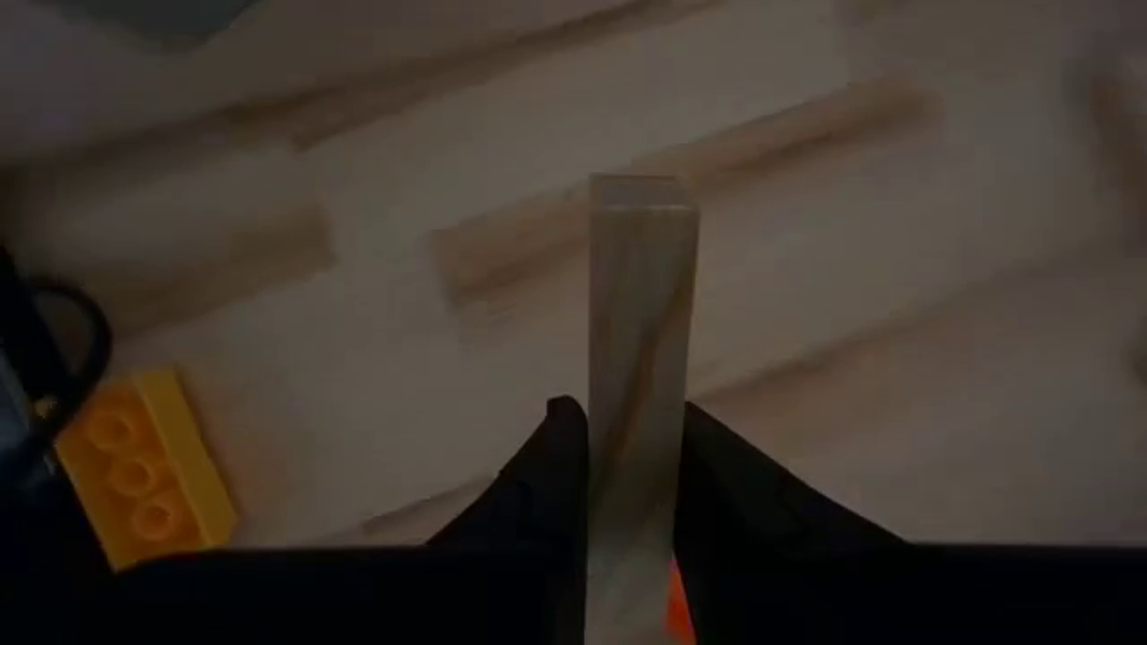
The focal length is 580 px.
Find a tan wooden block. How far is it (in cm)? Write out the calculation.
Position in the image: (638, 359)
Opposite edges: (586, 409), (683, 410)
Size in pixels = sqrt((683 - 586)^2 + (410 - 409)^2) = 97 px
Real size: about 1.4 cm
Depth = focal length * real size / size in pixels = 580 * 1.4 / 97 = 8.4 cm
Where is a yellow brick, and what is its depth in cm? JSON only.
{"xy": [147, 470], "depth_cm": 18.7}
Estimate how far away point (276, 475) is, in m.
0.213
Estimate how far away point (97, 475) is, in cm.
18.4
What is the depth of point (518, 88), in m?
0.206
